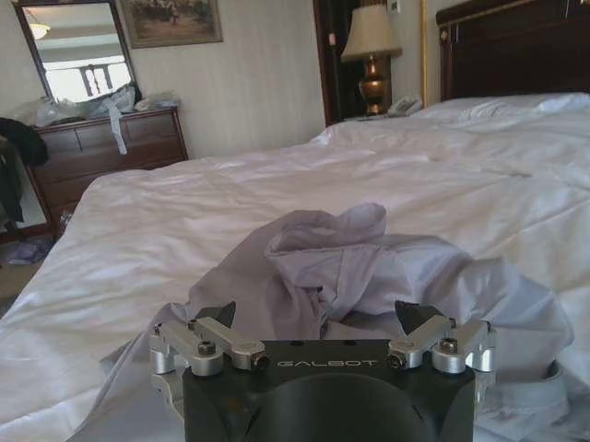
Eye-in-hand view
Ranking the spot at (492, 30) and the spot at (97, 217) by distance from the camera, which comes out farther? The spot at (492, 30).
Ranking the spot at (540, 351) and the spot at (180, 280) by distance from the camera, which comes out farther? The spot at (180, 280).
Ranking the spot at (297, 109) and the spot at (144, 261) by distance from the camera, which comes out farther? The spot at (297, 109).
